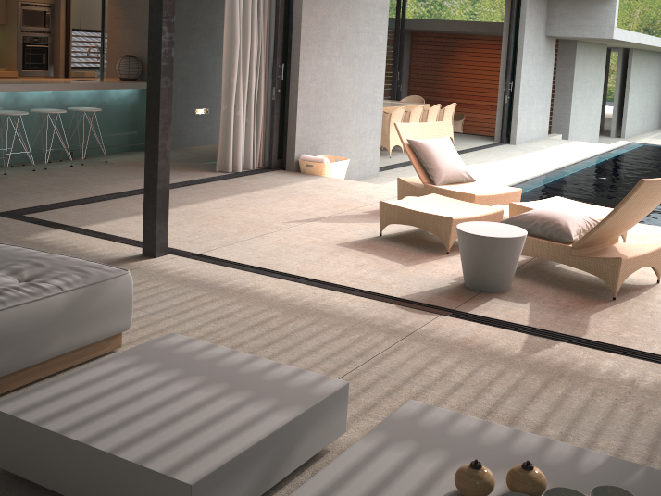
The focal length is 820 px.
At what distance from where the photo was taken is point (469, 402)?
12.2 ft

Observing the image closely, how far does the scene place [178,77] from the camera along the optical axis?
11.0 metres

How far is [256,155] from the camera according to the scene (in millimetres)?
9837

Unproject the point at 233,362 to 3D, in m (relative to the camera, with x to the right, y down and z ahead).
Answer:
(-0.38, 0.45, 3.39)

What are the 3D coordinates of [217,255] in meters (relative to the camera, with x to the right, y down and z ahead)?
(-0.81, 0.05, 6.00)

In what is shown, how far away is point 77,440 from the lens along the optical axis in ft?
8.96

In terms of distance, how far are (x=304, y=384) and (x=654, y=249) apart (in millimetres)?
3403

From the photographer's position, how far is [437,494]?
2.49 meters

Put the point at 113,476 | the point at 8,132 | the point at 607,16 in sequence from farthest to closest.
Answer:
the point at 607,16 > the point at 8,132 > the point at 113,476

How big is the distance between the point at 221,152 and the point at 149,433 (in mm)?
6894

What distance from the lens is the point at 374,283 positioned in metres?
5.49

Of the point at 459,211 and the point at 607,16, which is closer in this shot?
the point at 459,211

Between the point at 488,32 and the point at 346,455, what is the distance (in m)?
16.9

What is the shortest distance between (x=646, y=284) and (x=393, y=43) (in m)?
13.9

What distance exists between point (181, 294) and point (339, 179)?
4.70 m

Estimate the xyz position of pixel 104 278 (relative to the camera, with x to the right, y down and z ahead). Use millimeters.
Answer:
(-1046, 132, 3927)

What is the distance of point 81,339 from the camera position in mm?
3848

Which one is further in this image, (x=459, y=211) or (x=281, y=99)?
(x=281, y=99)

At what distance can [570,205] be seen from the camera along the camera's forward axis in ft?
23.3

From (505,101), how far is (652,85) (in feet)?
50.8

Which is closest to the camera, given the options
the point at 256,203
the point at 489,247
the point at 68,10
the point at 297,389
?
the point at 297,389

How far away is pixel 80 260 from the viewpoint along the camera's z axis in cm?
415

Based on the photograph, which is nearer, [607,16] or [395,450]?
[395,450]
